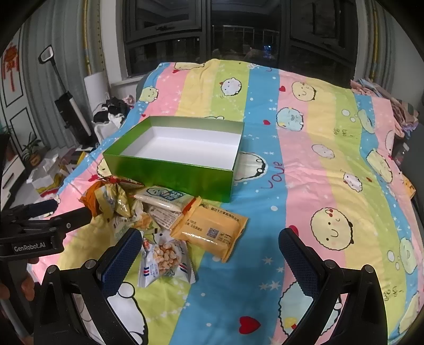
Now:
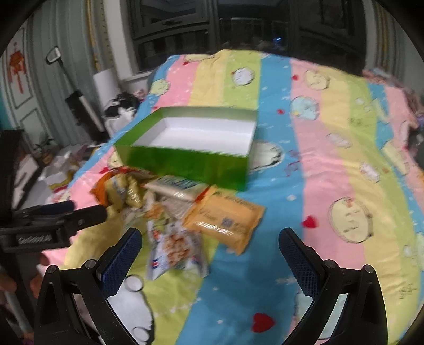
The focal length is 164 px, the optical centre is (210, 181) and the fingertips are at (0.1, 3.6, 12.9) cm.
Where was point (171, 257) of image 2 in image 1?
[161, 266]
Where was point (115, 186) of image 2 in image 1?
[106, 196]
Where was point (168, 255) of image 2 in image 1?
[158, 263]
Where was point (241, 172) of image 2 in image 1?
[226, 184]
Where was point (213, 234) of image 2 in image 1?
[200, 243]
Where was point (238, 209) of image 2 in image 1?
[223, 220]
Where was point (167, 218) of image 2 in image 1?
[156, 228]
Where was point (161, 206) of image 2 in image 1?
[150, 216]
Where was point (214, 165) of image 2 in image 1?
[200, 178]
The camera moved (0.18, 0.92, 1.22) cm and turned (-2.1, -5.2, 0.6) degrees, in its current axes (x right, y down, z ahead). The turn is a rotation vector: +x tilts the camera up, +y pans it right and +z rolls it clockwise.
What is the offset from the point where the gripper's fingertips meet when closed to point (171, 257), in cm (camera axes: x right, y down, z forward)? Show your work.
In image 1: (161, 266)
Lens distortion: too large to triangulate
Depth ≈ 15.8 cm
Right of the camera ≈ -4.2 cm
Down from the camera ≈ 8.1 cm
Offset = (right, down, depth) - fingertips = (-4.2, 8.1, 15.8) - (0.1, 3.6, 12.9) = (-4.3, 4.5, 2.9) cm
Would the fingertips close on that exact spot? no
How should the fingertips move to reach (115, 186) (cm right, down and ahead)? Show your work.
In image 1: (106, 196)
Lens distortion: too large to triangulate
Depth ≈ 23.0 cm
Right of the camera ≈ -15.1 cm
Down from the camera ≈ 0.8 cm
Offset = (right, down, depth) - fingertips = (-15.1, 0.8, 23.0) - (0.1, 3.6, 12.9) = (-15.2, -2.8, 10.1) cm
Would the fingertips close on that exact spot? no
